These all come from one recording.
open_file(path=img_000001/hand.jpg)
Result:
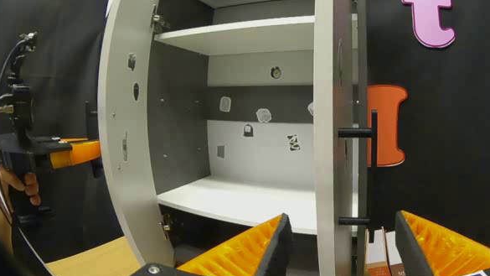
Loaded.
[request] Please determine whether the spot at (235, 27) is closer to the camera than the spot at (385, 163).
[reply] yes
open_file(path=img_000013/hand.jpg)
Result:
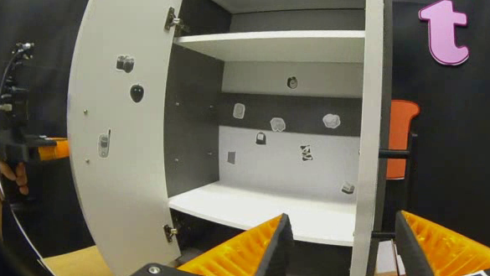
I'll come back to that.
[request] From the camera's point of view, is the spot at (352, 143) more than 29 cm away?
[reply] yes
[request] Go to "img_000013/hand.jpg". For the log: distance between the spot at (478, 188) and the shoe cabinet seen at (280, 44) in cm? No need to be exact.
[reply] approx 59 cm
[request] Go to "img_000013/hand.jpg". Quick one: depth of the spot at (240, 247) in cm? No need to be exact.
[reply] The depth is 12 cm.
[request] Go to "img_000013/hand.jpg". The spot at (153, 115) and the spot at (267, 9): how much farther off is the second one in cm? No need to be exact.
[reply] Just about 10 cm.
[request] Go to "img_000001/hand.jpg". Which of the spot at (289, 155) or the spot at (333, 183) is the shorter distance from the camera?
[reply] Closer: the spot at (333, 183)
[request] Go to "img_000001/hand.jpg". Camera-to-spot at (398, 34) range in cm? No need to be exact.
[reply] Close to 52 cm.
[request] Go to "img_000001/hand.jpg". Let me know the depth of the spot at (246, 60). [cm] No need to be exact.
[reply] That's 63 cm.
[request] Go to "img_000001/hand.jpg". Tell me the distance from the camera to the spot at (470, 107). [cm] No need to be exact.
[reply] Maybe 45 cm.
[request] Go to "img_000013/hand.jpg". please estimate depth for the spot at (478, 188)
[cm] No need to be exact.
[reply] That's 45 cm.
